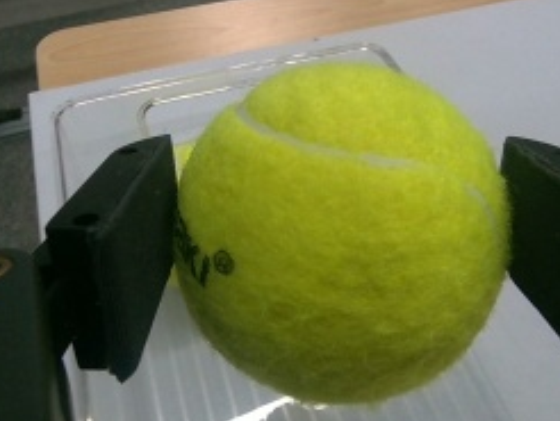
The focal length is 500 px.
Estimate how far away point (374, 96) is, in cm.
7.5
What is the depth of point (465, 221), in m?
0.071
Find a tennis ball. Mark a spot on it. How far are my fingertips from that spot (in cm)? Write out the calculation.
Where the fingertips would meet: at (326, 192), depth: about 10.8 cm
Tennis ball: at (347, 237), depth: about 6.6 cm
Forward = object depth - fingertip depth = 6.6 - 10.8 = -4.2 cm
Right of the fingertips: about 0.1 cm
Down from the fingertips: about 0.8 cm
Distance = sqrt(forward^2 + right^2 + down^2) = sqrt((-4.2)^2 + 0.1^2 + 0.8^2) = 4.3 cm
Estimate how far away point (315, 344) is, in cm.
6.9
